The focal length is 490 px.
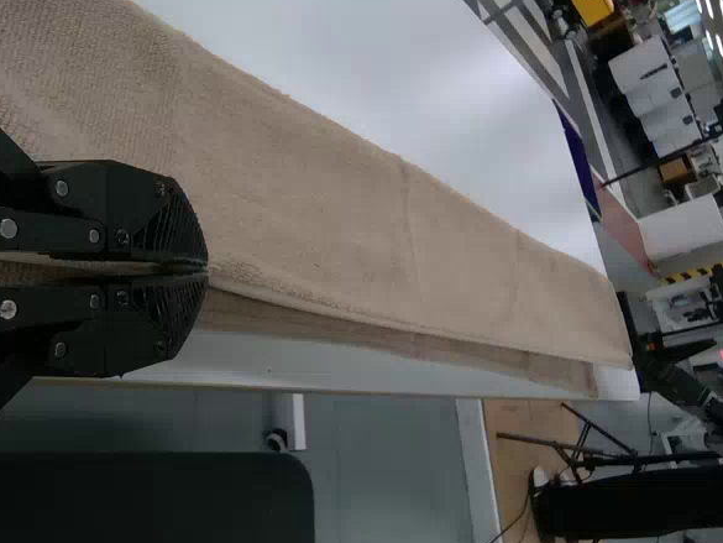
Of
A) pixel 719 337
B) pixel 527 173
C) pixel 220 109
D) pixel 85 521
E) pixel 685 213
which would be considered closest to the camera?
pixel 220 109

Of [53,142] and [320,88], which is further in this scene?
[320,88]

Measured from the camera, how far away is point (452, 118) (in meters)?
0.564

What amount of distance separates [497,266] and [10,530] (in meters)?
0.582

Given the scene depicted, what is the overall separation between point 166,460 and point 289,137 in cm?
54.8

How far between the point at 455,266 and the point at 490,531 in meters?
1.542

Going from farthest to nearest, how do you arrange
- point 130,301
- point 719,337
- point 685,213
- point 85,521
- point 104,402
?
point 685,213
point 719,337
point 104,402
point 85,521
point 130,301

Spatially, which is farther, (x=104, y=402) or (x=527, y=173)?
(x=104, y=402)

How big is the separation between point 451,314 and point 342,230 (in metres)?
0.122

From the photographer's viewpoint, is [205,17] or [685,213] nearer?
[205,17]

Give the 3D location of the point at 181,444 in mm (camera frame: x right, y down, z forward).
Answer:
(-378, 363, 1022)

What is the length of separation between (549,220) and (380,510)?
1.027 metres

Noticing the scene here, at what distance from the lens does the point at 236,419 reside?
44.34 inches

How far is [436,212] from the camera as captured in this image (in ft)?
1.369

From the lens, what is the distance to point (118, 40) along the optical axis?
240 millimetres

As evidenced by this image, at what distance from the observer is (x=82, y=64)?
0.730 ft

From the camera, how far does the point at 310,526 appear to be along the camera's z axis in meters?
0.800

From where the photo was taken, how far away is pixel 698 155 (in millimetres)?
7405

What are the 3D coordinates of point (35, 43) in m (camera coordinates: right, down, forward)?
(-0.141, -0.099, 0.210)

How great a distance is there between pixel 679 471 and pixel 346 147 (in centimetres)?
170.7

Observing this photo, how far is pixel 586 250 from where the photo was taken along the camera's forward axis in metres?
0.821

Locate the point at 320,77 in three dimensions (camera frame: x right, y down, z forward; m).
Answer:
(-0.032, -0.155, 0.386)

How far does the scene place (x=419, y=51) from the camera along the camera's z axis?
0.547m
